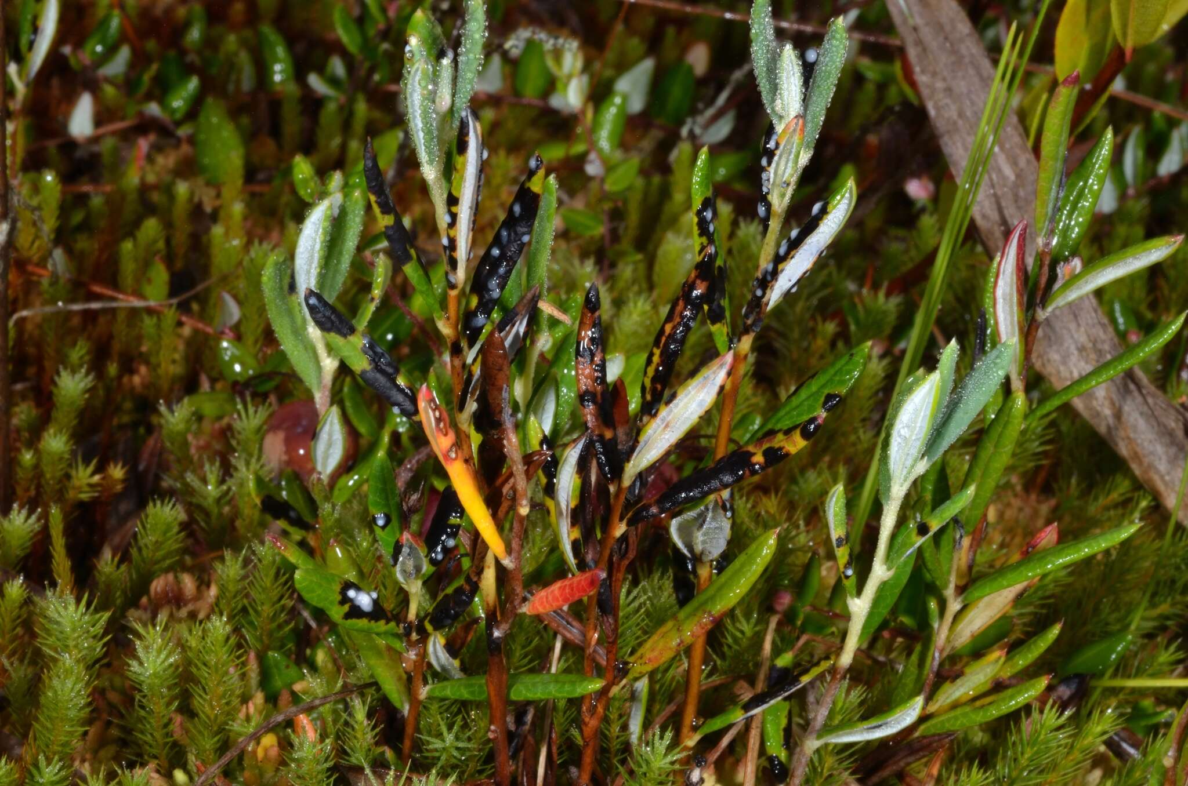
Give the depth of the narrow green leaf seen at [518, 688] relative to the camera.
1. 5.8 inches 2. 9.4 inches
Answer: 2. 9.4 inches
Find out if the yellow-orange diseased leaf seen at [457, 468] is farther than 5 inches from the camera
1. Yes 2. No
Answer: 1. Yes
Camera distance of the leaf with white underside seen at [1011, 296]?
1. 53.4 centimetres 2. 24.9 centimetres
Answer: 2. 24.9 centimetres
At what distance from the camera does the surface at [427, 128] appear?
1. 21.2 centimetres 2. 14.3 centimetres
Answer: 1. 21.2 centimetres
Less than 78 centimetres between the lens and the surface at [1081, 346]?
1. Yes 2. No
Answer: 1. Yes
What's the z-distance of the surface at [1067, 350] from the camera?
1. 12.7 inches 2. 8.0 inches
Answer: 1. 12.7 inches
